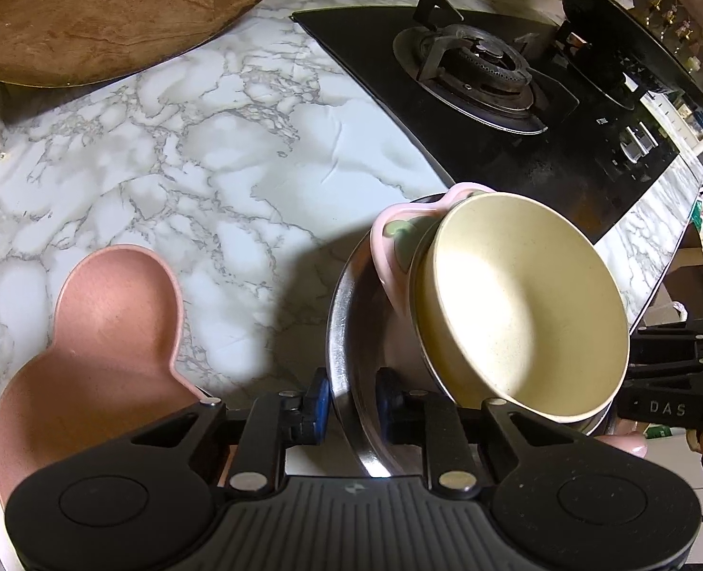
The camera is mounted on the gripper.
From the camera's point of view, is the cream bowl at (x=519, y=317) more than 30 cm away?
No

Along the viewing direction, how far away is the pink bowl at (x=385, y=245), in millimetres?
Estimated at 144 mm.

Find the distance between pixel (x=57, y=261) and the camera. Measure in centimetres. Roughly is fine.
About 19 cm.

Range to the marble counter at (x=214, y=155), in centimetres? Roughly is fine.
About 24 cm.

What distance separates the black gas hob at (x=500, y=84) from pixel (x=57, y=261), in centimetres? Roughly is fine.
About 43 cm, straight-line.

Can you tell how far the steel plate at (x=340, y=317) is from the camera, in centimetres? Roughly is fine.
15 cm.

